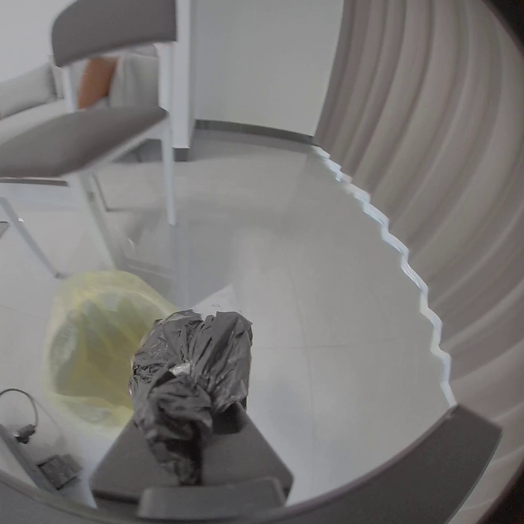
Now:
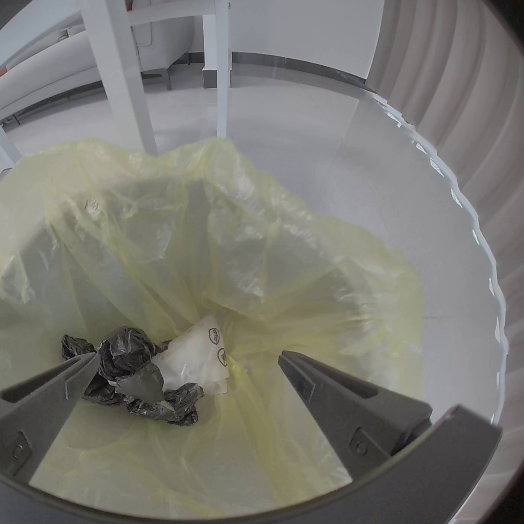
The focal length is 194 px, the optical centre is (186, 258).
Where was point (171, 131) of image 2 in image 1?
[137, 209]
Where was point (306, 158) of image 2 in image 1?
[234, 231]
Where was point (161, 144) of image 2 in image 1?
[126, 223]
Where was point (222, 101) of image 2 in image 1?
[170, 197]
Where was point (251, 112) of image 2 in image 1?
[200, 190]
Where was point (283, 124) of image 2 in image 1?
[223, 200]
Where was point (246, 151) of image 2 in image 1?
[190, 229]
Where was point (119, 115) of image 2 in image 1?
[100, 251]
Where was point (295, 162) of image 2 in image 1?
[224, 236]
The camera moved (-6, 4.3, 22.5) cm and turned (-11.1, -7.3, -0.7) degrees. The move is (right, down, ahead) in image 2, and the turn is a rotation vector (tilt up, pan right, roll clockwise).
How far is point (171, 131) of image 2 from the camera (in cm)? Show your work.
In image 1: (137, 209)
Lens distortion: too large to triangulate
Depth by eye: about 58.8 cm
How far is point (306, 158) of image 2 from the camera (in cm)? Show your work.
In image 1: (234, 231)
Lens distortion: too large to triangulate
Depth by eye: about 47.0 cm
